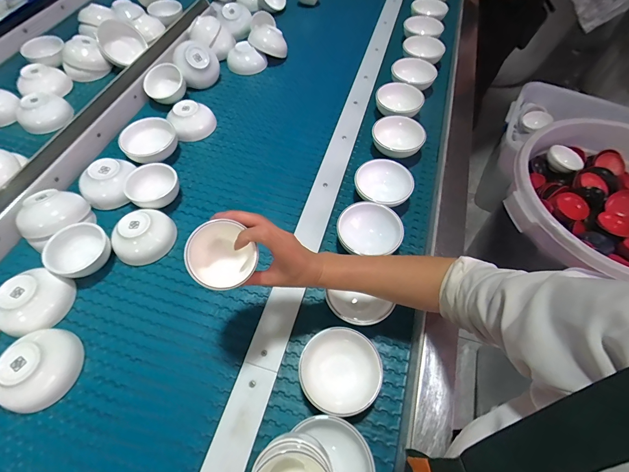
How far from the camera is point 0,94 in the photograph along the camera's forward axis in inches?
28.90

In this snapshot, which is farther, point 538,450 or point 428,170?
point 428,170

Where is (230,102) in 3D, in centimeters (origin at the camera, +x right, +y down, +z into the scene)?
(-21.7, -34.6, 82.0)

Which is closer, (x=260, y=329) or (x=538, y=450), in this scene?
(x=538, y=450)

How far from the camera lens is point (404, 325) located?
0.52 m

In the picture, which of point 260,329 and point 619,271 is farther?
point 619,271

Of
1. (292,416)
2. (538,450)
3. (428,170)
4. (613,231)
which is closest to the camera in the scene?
(538,450)

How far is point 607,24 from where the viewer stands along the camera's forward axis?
1732 mm

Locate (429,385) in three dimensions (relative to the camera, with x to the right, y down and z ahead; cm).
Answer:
(16.7, 21.6, 45.9)

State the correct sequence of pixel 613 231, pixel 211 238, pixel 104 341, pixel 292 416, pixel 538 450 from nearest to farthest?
1. pixel 538 450
2. pixel 211 238
3. pixel 292 416
4. pixel 104 341
5. pixel 613 231

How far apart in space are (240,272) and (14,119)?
780 millimetres

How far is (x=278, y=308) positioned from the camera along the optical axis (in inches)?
21.09

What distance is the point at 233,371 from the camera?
488 mm

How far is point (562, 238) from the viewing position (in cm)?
80.9

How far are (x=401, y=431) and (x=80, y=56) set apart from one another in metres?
1.09

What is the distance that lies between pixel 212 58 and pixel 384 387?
845mm

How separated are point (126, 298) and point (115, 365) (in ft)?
0.36

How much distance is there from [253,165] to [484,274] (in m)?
0.52

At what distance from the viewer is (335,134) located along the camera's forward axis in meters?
0.76

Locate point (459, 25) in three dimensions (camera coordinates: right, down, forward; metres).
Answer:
(0.432, -0.628, 0.943)

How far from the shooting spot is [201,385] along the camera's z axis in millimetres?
477

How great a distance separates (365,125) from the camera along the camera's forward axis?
30.48 inches

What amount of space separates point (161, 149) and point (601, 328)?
2.525 ft
